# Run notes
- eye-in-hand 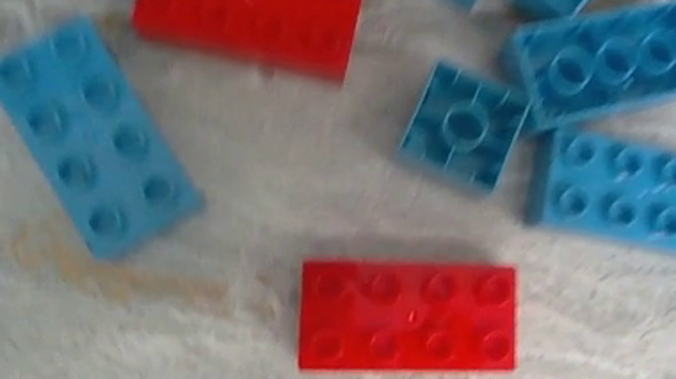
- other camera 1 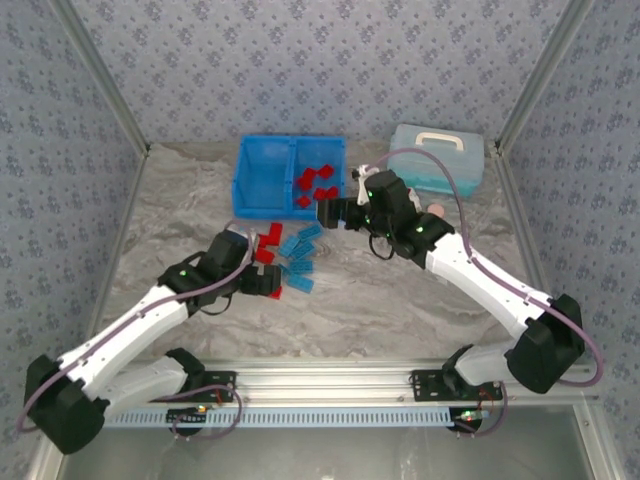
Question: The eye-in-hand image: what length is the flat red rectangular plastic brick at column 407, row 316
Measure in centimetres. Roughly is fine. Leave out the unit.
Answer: 6

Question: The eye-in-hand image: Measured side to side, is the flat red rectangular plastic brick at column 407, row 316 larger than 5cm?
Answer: no

